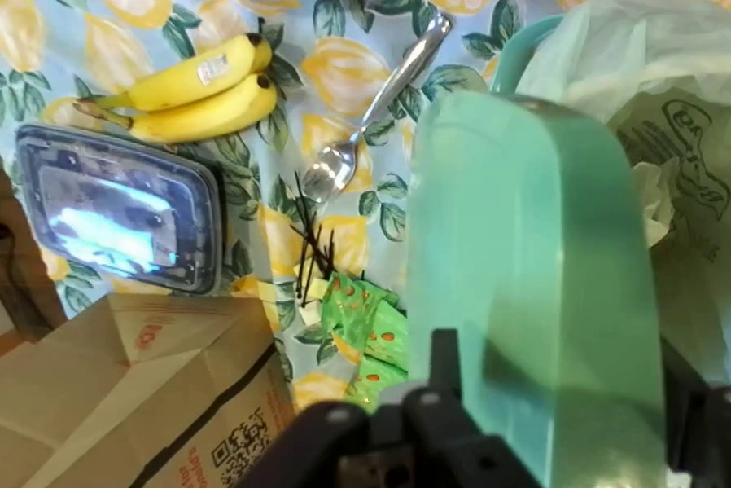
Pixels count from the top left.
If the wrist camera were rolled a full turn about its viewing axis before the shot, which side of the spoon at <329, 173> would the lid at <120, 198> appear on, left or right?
Left

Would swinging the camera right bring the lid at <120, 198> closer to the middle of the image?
No

